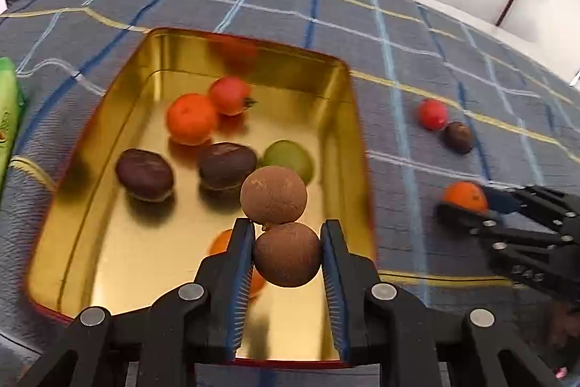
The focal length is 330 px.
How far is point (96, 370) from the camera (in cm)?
4.7
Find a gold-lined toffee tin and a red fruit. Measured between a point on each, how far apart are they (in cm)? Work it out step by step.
Gold-lined toffee tin: pixel (204, 46), depth ≈ 27.3 cm
Red fruit: pixel (230, 96), depth ≈ 25.5 cm
Offset in the image plane ≈ 5.5 cm
Depth offset = 27.3 - 25.5 = 1.8 cm
Total distance = √(offset in the image plane² + depth offset²) = √(5.5² + 1.8²) = 5.8 cm
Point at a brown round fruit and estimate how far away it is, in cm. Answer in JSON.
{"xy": [287, 258], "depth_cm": 10.9}
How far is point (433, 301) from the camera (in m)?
0.201
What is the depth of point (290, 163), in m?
0.215
